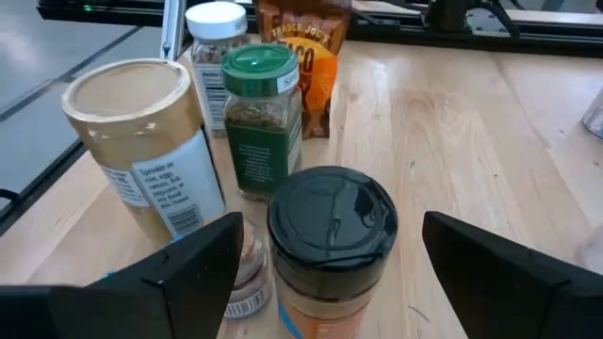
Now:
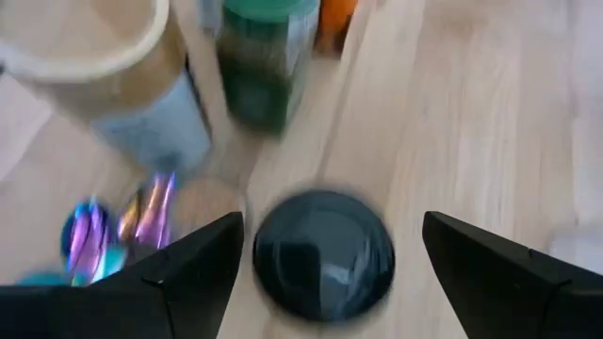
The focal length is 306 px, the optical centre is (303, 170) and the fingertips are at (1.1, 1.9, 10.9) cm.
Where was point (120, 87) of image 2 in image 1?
[153, 128]
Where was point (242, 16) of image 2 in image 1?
[242, 78]
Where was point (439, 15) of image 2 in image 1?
[402, 98]
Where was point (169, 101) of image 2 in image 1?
[189, 148]
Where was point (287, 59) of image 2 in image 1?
[280, 112]
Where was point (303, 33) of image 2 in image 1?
[290, 88]
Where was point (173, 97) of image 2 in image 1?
[193, 146]
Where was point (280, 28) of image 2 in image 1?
[271, 83]
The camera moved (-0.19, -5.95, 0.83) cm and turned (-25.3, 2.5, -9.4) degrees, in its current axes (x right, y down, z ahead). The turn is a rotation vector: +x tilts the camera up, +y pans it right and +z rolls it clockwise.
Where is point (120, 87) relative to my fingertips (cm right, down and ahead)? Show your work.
In image 1: (153, 128)
Lens distortion: small
With the camera's turn undone = (153, 128) rotated by (25.3, -2.5, 9.4) degrees = (126, -66)
Disparity in y = -66 - 87 = -153 px
Pixels from centre = -66 - 170 = -236 px
Depth = (focal length × move down - pixels from centre × move ahead) / disparity = (306 × (-5.95) - (-236) × 0.83) / (-153) = (-1820.7 - (-195.88)) / (-153) = -1624.82 / (-153) = 10.6 cm
Right of the camera = (x - centre x) × depth / focal length = (120 - 303) × 10.6 / 306 = -6.3 cm
Down from the camera = (y - centre y) × depth / focal length = (87 - 170) × 10.6 / 306 = -2.9 cm
Offset = (right, down, depth) - fingertips = (-6.3, -2.9, 10.6) - (1.1, 1.9, 10.9) = (-7.4, -4.8, -0.3) cm
Between the fingers? no
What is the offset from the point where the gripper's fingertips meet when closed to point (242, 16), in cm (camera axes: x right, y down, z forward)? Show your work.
In image 1: (242, 78)
Lens distortion: small
With the camera's turn undone = (242, 78) rotated by (25.3, -2.5, 9.4) degrees = (242, -122)
Disparity in y = -122 - 16 = -138 px
Pixels from centre = -122 - 170 = -292 px
Depth = (focal length × move down - pixels from centre × move ahead) / disparity = (306 × (-5.95) - (-292) × 0.83) / (-138) = (-1820.7 - (-242.36)) / (-138) = -1578.34 / (-138) = 11.4 cm
Right of the camera = (x - centre x) × depth / focal length = (242 - 303) × 11.4 / 306 = -2.3 cm
Down from the camera = (y - centre y) × depth / focal length = (16 - 170) × 11.4 / 306 = -5.7 cm
Offset = (right, down, depth) - fingertips = (-2.3, -5.7, 11.4) - (1.1, 1.9, 10.9) = (-3.4, -7.6, 0.5) cm
Between the fingers? no
